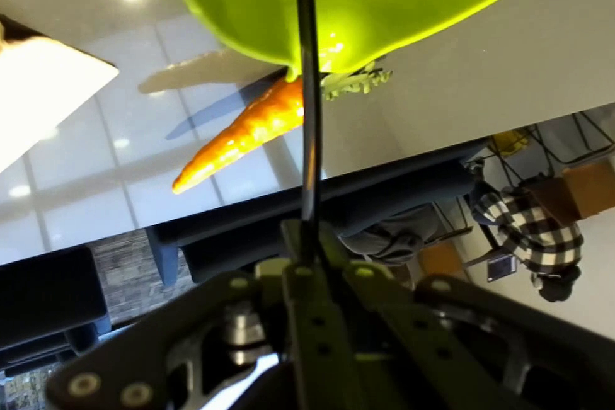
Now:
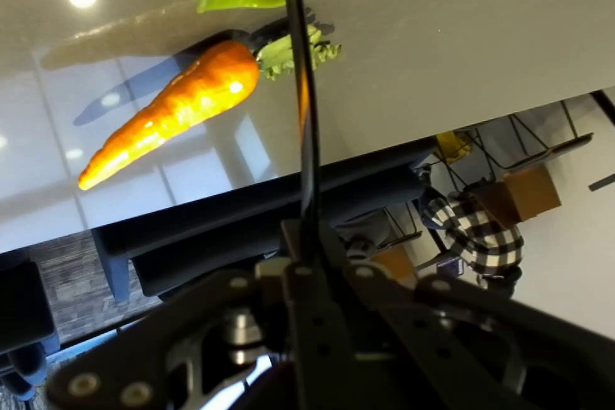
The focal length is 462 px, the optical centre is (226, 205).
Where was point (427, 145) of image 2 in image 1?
[479, 141]
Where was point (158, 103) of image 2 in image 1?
[237, 124]
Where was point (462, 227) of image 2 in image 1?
[516, 223]
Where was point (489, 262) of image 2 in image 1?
[545, 260]
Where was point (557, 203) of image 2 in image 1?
out of view
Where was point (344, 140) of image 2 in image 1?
[393, 144]
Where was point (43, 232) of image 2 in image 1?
[126, 225]
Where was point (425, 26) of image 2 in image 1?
[471, 48]
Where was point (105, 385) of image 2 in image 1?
on the gripper
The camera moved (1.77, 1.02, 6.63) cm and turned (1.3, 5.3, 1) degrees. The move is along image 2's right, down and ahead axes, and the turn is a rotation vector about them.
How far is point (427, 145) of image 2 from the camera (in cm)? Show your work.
Same point in image 1: (479, 141)
Lens distortion: small
With the camera's turn undone = (479, 141) rotated by (-1.3, -5.3, -1) degrees = (424, 150)
Parallax in y = 150 - 145 = 5 px, too small to triangulate
Depth by eye ~ 224.4 cm
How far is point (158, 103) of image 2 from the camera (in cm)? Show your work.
Same point in image 1: (237, 124)
Lens distortion: small
With the camera's turn undone = (237, 124) rotated by (-1.3, -5.3, -1) degrees = (193, 135)
Parallax in x = 193 - 158 = 35 px
Pixels from centre = 193 - 226 = -33 px
Depth = (focal length * move right - pixels from centre * move ahead) / parallax = (462 * 1.77 - (-33) * 6.63) / 35 = (817.74 - (-218.79)) / 35 = 1036.53 / 35 = 29.6 cm
